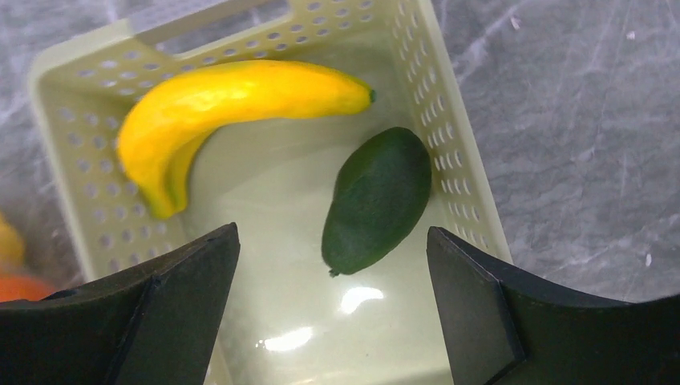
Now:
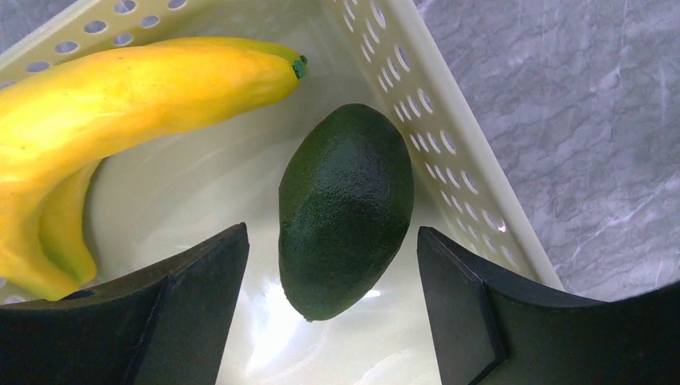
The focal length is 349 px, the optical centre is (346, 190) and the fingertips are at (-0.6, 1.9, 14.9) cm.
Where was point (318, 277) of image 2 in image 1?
[353, 233]
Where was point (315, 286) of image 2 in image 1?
[348, 241]
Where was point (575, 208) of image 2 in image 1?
[546, 244]
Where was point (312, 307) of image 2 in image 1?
[341, 260]
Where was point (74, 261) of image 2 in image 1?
[178, 194]
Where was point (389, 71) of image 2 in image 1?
[430, 111]
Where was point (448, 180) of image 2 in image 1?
[455, 193]
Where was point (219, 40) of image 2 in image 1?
[326, 68]
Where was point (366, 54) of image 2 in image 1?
[416, 98]
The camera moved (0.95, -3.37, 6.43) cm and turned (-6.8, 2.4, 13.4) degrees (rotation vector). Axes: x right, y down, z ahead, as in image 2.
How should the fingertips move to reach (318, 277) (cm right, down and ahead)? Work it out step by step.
Match in image 1: (353, 233)
Lens distortion: small
With the camera's turn undone = (353, 233) rotated by (6.8, -2.4, -13.4) degrees = (343, 191)
Parallax in y = 191 - 277 = -86 px
Pixels from centre = 191 - 190 = 1 px
Depth = (focal length × move down - pixels from centre × move ahead) / parallax = (349 × (-3.37) - 1 × 6.43) / (-86) = (-1176.13 - 6.43) / (-86) = -1182.56 / (-86) = 13.8 cm
Right of the camera = (x - centre x) × depth / focal length = (318 - 346) × 13.8 / 349 = -1.1 cm
Down from the camera = (y - centre y) × depth / focal length = (277 - 190) × 13.8 / 349 = 3.4 cm
From the fingertips = (right, down, depth) - fingertips = (-1.1, 3.4, 13.8) - (-0.6, 1.9, 14.9) = (-0.5, 1.5, -1.1) cm
Between the fingers? yes
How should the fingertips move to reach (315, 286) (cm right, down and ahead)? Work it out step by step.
Match in image 1: (348, 241)
Lens distortion: small
With the camera's turn undone = (348, 241) rotated by (6.8, -2.4, -13.4) degrees = (340, 199)
Parallax in y = 199 - 286 = -87 px
Pixels from centre = 199 - 190 = 9 px
Depth = (focal length × move down - pixels from centre × move ahead) / parallax = (349 × (-3.37) - 9 × 6.43) / (-87) = (-1176.13 - 57.87) / (-87) = -1234 / (-87) = 14.2 cm
Right of the camera = (x - centre x) × depth / focal length = (315 - 346) × 14.2 / 349 = -1.3 cm
Down from the camera = (y - centre y) × depth / focal length = (286 - 190) × 14.2 / 349 = 3.9 cm
From the fingertips = (right, down, depth) - fingertips = (-1.3, 3.9, 14.2) - (-0.6, 1.9, 14.9) = (-0.7, 2.0, -0.7) cm
Between the fingers? yes
